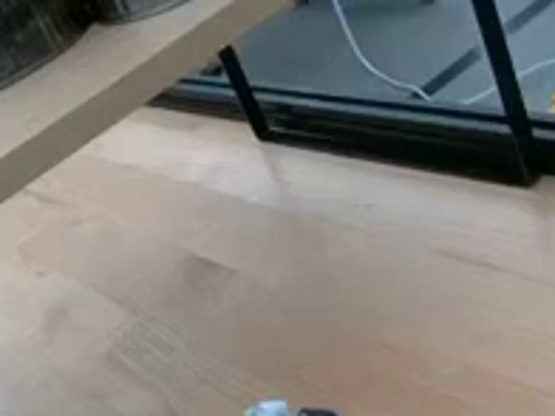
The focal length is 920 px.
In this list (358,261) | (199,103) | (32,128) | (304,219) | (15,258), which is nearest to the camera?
(32,128)

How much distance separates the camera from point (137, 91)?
29.0 cm

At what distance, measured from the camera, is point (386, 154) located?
0.495 m

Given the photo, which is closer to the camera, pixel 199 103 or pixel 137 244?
pixel 137 244

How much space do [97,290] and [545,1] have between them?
2.550 m

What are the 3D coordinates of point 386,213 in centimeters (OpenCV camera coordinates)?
(5.1, 0.3, 44.7)

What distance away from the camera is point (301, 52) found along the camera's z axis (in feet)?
10.628

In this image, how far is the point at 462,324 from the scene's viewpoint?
0.357m

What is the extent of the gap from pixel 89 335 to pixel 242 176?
140mm

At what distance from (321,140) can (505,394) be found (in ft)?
0.811

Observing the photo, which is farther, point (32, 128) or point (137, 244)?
point (137, 244)

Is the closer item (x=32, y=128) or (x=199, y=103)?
(x=32, y=128)

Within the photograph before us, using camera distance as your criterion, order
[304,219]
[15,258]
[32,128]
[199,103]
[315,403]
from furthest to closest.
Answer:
[199,103]
[15,258]
[304,219]
[315,403]
[32,128]

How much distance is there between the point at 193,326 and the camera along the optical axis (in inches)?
16.64

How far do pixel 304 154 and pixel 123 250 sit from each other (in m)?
0.117

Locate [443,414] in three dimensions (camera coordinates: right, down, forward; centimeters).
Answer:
(5.7, 7.2, 31.9)

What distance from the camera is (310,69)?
308.6 centimetres

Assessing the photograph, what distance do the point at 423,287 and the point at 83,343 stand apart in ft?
0.560

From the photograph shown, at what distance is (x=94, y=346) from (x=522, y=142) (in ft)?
0.716

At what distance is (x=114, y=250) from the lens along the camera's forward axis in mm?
522

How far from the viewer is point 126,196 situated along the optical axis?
1.902ft

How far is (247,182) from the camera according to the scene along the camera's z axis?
1.742 ft

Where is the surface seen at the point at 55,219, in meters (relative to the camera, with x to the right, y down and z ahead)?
(-0.145, 0.008, 0.591)
